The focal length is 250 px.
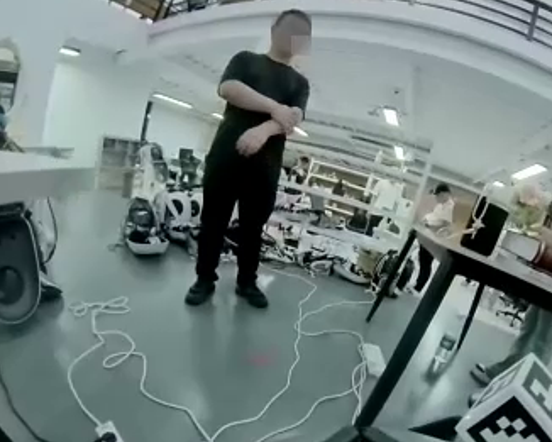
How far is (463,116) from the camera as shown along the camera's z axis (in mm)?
3340

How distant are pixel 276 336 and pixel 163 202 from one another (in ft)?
6.220

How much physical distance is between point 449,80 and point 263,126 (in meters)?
2.745

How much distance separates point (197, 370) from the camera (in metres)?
0.927

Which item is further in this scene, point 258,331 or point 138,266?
point 138,266

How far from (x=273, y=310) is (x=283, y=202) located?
202.7cm

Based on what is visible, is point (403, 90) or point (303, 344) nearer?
point (303, 344)

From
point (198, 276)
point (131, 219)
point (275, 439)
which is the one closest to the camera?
point (275, 439)

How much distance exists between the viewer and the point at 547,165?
2937mm

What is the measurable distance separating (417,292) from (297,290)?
1.485 meters

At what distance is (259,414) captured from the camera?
0.730 meters

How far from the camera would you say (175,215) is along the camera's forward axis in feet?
8.690

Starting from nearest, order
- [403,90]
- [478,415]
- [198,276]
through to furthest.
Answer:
[478,415]
[198,276]
[403,90]

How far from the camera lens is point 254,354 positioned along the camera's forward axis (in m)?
1.077

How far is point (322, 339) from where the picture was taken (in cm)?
127.2

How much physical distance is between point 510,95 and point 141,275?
152.38 inches

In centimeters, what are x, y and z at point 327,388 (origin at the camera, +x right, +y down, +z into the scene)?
(18.0, 67.8, 88.1)

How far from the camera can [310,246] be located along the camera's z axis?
2847mm

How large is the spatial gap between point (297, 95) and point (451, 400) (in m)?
1.805

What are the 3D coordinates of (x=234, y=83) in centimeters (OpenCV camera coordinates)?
(-22.3, -67.3, 130.6)

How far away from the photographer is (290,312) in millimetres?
1538

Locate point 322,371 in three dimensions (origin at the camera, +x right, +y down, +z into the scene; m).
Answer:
(0.179, 0.663, 0.993)

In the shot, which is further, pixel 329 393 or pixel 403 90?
pixel 403 90
